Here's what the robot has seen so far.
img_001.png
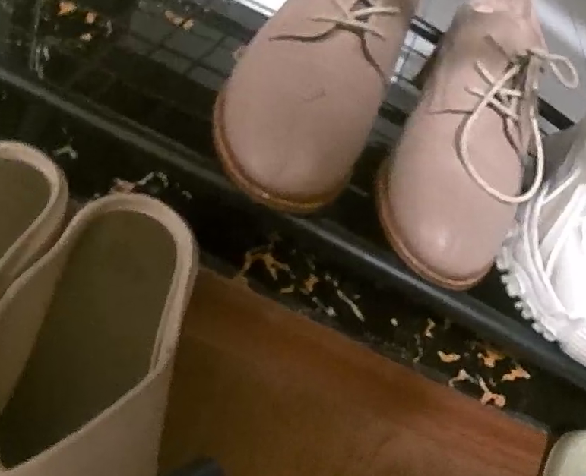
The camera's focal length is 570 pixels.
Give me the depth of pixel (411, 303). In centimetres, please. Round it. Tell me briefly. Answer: The photo places pixel (411, 303) at a depth of 33cm.
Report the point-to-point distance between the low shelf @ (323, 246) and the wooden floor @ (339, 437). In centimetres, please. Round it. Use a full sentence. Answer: The wooden floor @ (339, 437) lies at a distance from the low shelf @ (323, 246) of about 9cm.
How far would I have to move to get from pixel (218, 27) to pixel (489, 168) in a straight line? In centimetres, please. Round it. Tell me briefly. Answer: The distance of pixel (218, 27) from pixel (489, 168) is about 27cm.
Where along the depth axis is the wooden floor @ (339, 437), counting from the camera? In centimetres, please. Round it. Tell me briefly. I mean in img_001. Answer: Measured from the camera, the wooden floor @ (339, 437) is 26cm away.
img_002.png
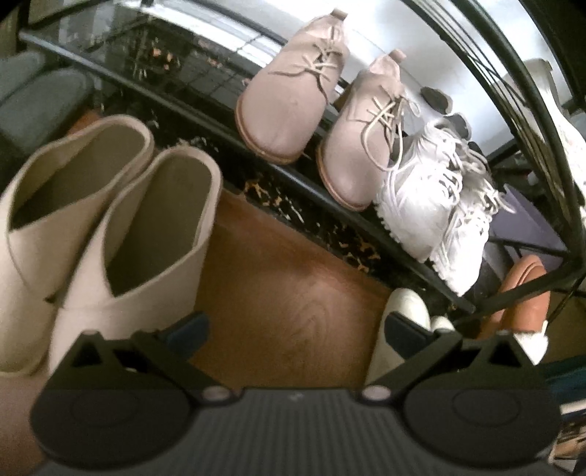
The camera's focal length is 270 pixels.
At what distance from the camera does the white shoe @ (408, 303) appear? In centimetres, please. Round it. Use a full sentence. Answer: Looking through the camera, the white shoe @ (408, 303) is about 31cm away.
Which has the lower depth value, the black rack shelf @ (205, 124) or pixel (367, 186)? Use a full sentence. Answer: Looking at the black rack shelf @ (205, 124) and pixel (367, 186), what sits nearer the lens is the black rack shelf @ (205, 124).
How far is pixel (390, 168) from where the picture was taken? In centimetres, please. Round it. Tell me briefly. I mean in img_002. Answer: Pixel (390, 168) appears at a camera distance of 26cm.
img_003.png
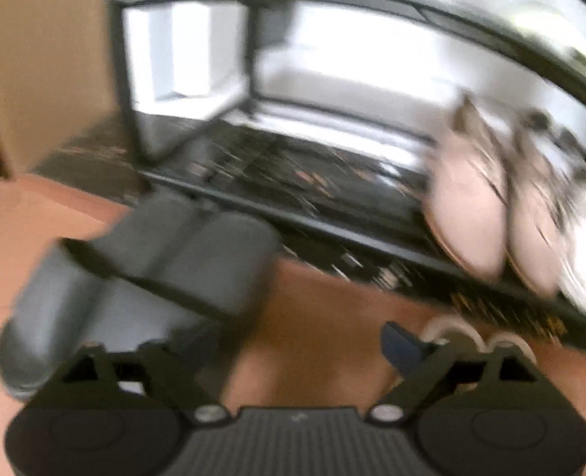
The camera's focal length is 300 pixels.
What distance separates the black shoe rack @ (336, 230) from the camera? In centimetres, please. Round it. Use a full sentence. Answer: The camera is separated from the black shoe rack @ (336, 230) by 27cm.
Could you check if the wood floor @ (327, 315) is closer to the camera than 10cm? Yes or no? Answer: no
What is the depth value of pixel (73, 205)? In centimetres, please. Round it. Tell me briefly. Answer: In this image, the depth of pixel (73, 205) is roughly 35cm.
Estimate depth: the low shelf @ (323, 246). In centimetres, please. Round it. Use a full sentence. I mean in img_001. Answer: In camera coordinates, the low shelf @ (323, 246) has a depth of 27cm.
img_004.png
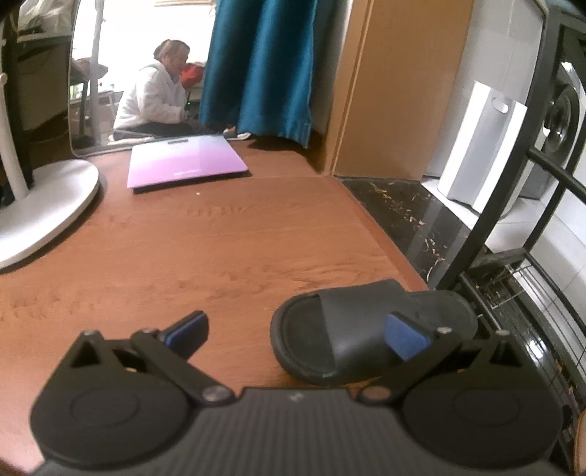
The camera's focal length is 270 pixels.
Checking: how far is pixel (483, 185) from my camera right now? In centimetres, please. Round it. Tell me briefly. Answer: Pixel (483, 185) is at a depth of 59cm.
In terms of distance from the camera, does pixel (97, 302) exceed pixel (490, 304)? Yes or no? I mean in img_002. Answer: no
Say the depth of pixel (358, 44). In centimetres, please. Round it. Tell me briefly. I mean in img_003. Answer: Measured from the camera, pixel (358, 44) is 129cm away.
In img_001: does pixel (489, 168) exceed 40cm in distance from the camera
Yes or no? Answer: no
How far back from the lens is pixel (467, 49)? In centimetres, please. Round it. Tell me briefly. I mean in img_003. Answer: Pixel (467, 49) sits 108cm from the camera.
